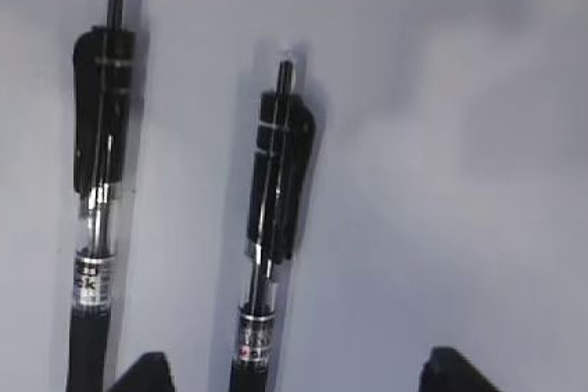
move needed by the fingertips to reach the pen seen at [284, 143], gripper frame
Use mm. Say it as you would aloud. left by zero millimetres, then up by seventeen millimetres, then forward by eighty millimetres
